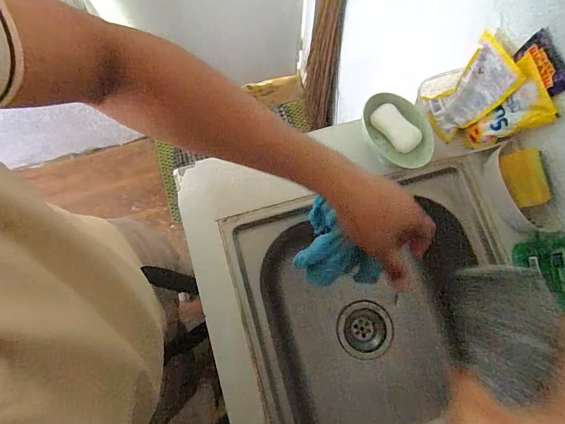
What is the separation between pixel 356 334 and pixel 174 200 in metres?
0.914

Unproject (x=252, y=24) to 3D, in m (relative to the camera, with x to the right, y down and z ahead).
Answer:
(-0.110, -0.695, 1.287)

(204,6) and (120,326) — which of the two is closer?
(120,326)

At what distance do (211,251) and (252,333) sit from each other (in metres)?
0.141

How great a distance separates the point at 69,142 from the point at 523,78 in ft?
4.455

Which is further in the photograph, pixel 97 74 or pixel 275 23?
pixel 275 23

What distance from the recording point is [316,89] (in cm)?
122.4

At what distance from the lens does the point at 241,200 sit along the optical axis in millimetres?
546

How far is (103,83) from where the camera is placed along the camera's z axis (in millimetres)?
291

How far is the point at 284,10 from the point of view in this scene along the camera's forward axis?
123.8 cm

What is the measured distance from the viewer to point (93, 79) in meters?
0.287

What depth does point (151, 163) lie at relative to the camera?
1356 mm

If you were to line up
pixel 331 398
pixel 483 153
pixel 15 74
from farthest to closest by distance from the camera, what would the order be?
1. pixel 331 398
2. pixel 483 153
3. pixel 15 74

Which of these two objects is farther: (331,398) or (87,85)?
(331,398)

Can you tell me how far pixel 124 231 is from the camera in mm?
565

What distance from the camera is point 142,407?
33.2cm

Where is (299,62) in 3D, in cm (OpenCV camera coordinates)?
(6.8, -60.5, 140.8)

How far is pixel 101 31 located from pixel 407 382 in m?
0.686

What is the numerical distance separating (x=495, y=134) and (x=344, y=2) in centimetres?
65.0

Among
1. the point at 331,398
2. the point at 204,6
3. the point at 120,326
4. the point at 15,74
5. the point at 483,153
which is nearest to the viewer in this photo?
the point at 15,74

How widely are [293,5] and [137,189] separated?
2.927ft

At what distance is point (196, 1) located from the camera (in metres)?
1.187

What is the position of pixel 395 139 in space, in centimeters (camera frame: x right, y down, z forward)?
(16.7, -10.7, 51.2)
